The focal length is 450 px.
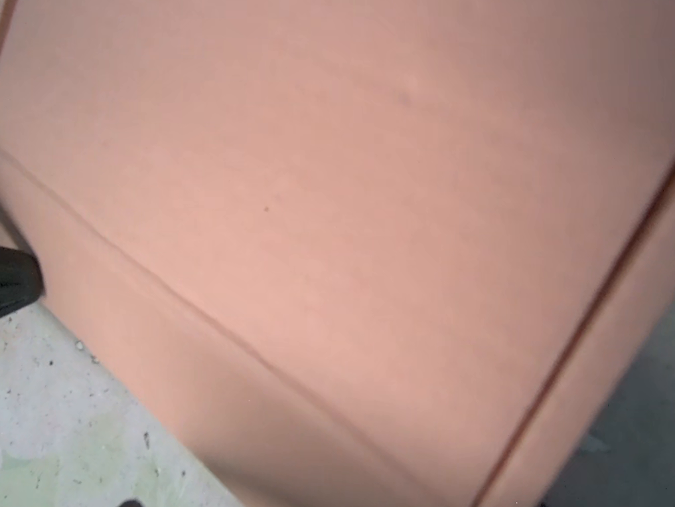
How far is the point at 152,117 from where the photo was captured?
96mm

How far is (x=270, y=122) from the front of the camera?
8.3cm

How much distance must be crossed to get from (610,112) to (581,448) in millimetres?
67

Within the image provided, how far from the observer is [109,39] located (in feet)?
0.335

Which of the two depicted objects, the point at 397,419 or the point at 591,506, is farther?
the point at 591,506

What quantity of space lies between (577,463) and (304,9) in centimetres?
10.0

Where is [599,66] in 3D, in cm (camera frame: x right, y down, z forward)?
(3.5, -2.3, 6.3)

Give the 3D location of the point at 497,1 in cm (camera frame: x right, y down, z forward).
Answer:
(2.3, -3.4, 6.8)

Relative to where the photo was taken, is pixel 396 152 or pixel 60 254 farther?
pixel 60 254

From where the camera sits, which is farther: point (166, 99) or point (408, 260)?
point (166, 99)

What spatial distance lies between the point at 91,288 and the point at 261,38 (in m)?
0.069

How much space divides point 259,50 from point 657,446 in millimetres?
106

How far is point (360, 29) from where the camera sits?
76 millimetres

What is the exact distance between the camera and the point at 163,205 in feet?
0.309

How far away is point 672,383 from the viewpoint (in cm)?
9.1

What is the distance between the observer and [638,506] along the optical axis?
0.091 metres

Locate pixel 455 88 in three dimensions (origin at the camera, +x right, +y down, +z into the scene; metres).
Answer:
(0.018, -0.023, 0.070)

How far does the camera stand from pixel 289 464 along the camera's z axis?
0.288 ft

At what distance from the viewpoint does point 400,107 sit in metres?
0.073

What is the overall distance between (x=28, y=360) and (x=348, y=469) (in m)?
0.146
